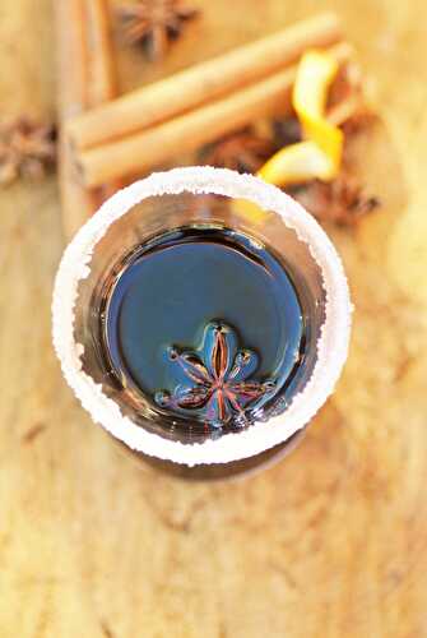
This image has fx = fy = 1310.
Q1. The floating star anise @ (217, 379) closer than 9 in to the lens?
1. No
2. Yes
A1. 1

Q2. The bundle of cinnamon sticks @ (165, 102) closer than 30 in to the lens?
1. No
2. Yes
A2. 2

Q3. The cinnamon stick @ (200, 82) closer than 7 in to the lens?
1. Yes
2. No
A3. 2

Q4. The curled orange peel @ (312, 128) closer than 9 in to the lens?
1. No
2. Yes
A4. 1

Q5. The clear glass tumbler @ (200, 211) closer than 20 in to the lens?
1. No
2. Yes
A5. 2

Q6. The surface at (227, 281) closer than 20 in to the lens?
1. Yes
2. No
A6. 1

